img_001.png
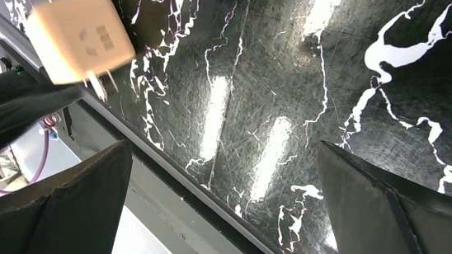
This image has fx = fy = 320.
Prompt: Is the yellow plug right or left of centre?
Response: Left.

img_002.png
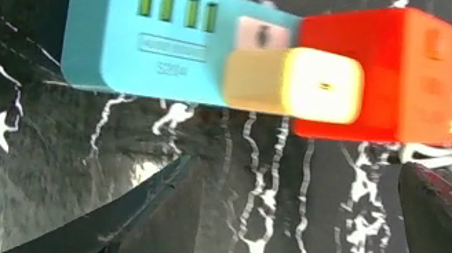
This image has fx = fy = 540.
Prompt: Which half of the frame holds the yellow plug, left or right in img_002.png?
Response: Right.

